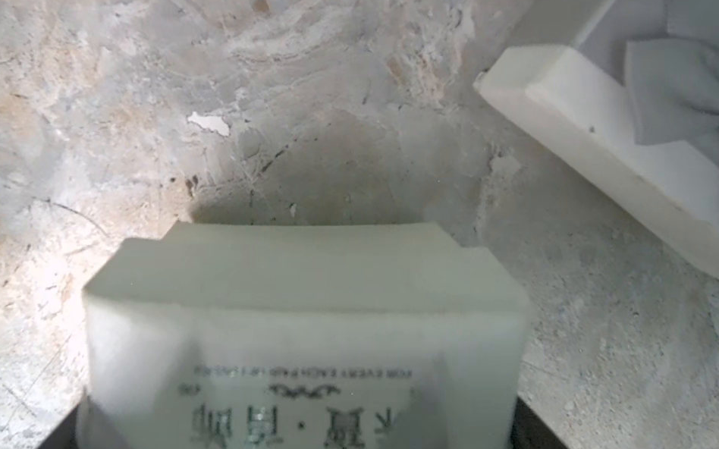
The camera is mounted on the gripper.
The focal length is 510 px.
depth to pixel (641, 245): 167 millimeters
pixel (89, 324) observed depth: 80 millimeters
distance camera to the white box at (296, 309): 82 millimeters
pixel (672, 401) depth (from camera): 181 millimeters
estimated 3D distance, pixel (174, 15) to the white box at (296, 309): 88 millimeters
